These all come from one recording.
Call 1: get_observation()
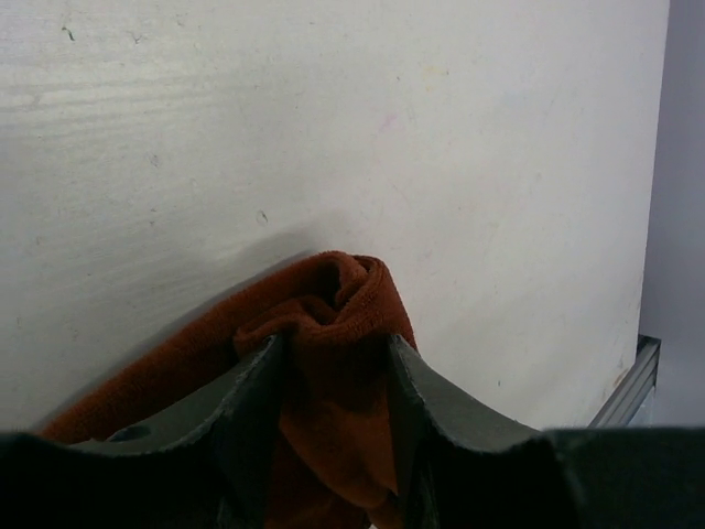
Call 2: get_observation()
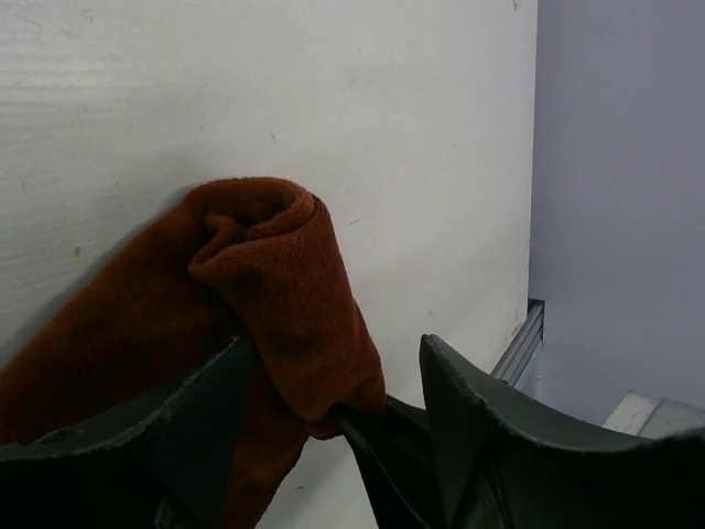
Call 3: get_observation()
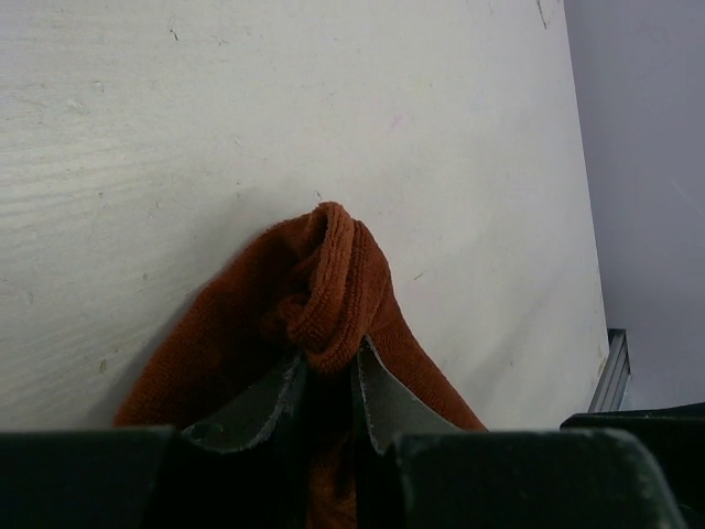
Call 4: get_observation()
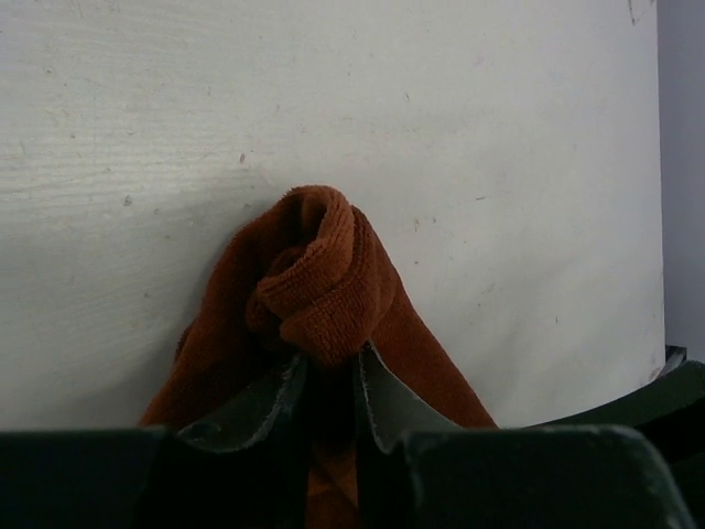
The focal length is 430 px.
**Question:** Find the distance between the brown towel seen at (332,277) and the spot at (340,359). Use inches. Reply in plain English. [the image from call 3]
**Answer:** distance from the brown towel seen at (332,277) to the spot at (340,359) is roughly 0.9 inches

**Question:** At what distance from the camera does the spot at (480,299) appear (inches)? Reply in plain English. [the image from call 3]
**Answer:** The camera is separated from the spot at (480,299) by 11.5 inches.

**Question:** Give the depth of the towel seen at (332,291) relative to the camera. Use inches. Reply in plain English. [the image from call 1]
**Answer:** The range from the camera to the towel seen at (332,291) is 6.4 inches.

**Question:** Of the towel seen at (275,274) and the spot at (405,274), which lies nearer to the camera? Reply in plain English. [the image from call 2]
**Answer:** Looking at the towel seen at (275,274) and the spot at (405,274), the camera sits closer to the towel seen at (275,274).

